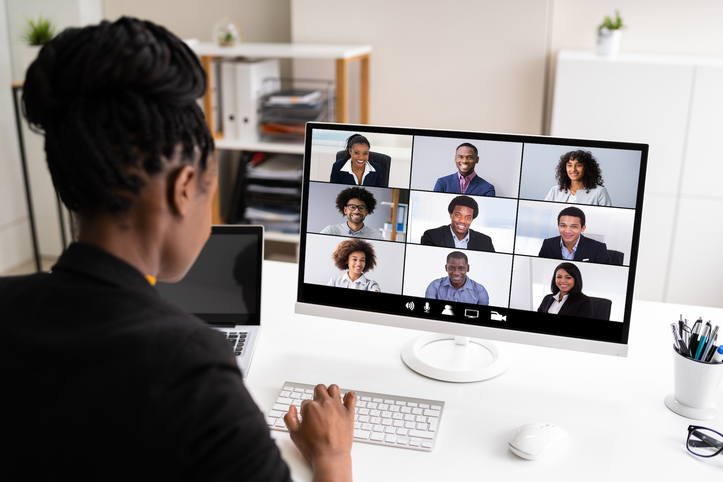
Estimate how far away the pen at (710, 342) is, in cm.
106.2
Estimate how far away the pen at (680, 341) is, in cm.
109.0
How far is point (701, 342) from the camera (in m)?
1.07
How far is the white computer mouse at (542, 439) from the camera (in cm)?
97.3
